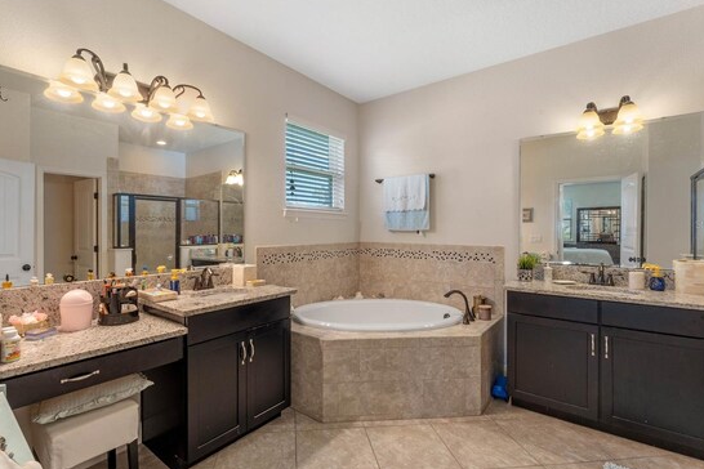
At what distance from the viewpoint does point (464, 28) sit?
258cm

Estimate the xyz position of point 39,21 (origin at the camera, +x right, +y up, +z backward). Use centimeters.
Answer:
(-161, 110, -167)

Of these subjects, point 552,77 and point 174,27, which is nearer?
point 174,27

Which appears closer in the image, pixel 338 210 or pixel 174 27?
pixel 174 27

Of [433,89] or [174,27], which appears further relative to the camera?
[433,89]

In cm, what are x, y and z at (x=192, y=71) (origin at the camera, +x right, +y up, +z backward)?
(-112, 115, -236)

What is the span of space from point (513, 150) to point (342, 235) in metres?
1.81

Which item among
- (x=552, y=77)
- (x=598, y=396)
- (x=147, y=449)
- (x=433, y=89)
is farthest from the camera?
(x=433, y=89)

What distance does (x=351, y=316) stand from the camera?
3.45 metres

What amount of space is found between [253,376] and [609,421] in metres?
2.27

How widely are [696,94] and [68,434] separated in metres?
4.00

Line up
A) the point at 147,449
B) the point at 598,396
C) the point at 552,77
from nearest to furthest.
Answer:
1. the point at 147,449
2. the point at 598,396
3. the point at 552,77

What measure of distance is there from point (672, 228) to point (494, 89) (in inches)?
66.0

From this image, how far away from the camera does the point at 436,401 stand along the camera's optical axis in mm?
2534

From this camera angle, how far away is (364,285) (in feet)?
12.9

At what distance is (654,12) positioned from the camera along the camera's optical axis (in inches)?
97.2

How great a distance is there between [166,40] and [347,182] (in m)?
2.18

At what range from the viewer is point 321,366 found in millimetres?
2415

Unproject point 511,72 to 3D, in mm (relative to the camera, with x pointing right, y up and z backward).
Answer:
(1366, 1405, -3101)

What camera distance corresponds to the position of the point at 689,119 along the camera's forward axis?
98.3 inches

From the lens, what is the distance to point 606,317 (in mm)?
2385

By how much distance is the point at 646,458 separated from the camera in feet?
7.18

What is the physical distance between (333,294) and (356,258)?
576 millimetres
